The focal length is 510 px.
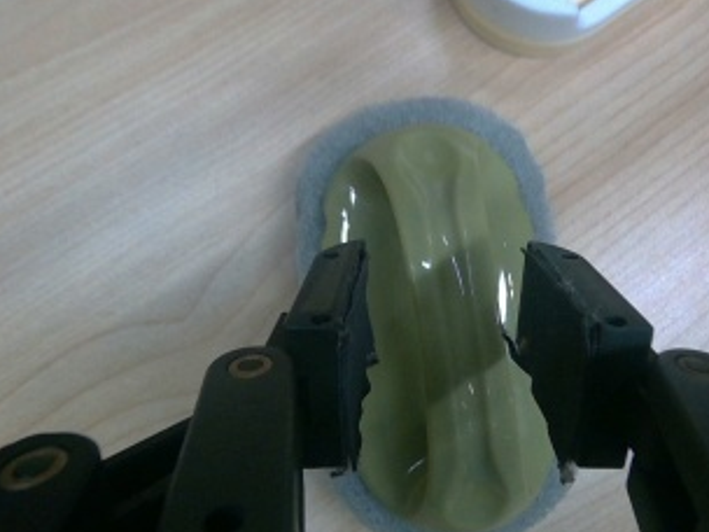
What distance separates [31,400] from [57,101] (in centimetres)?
10.3

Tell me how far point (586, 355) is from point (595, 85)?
0.14m

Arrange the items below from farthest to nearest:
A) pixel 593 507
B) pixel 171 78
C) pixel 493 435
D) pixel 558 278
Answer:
pixel 171 78 > pixel 593 507 > pixel 493 435 > pixel 558 278

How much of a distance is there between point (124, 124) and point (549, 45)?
5.92 inches

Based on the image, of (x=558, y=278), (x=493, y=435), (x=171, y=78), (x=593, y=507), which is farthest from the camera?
(x=171, y=78)

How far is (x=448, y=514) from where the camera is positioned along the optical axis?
13.1 cm

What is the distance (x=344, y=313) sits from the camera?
81 mm

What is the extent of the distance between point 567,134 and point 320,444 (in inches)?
5.83

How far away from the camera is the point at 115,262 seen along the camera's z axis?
18.0 cm

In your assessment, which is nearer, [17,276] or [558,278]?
[558,278]

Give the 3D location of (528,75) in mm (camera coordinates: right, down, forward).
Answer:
(63, -69, 179)

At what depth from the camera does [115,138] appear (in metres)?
0.18

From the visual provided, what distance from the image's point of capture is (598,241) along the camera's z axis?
172 millimetres

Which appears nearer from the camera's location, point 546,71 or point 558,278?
point 558,278

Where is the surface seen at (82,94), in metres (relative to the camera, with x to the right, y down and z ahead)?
(-0.094, -0.060, 0.186)

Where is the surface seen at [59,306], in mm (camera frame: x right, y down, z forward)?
(-99, 14, 179)

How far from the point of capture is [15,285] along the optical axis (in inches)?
7.12

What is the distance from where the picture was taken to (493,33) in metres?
0.17

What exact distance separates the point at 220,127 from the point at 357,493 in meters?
0.13

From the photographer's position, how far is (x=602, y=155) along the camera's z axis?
6.89 inches

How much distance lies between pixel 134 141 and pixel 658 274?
0.19 m

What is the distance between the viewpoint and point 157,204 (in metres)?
0.18
